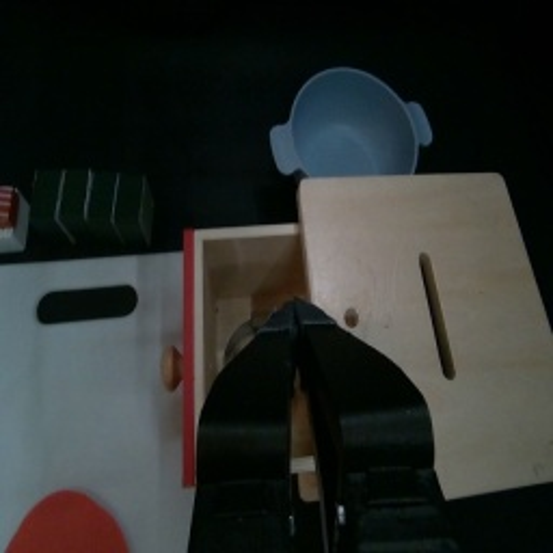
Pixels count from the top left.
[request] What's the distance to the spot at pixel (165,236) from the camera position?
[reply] 32.8 cm
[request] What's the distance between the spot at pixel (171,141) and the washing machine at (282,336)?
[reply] The camera can't see the washing machine from here.
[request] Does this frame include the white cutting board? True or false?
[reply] true
